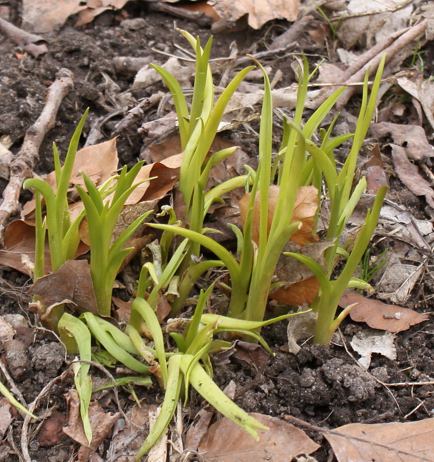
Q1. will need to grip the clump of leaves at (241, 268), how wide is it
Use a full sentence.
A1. The span of the clump of leaves at (241, 268) from edge to edge is 26.2 cm.

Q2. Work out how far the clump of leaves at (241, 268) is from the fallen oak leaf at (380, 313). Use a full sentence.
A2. The clump of leaves at (241, 268) and the fallen oak leaf at (380, 313) are 11.4 cm apart.

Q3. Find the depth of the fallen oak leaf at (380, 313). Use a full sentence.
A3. In this image, the depth of the fallen oak leaf at (380, 313) is roughly 49.9 cm.

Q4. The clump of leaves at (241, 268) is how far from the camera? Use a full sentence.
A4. The range from the camera to the clump of leaves at (241, 268) is 44.7 cm.

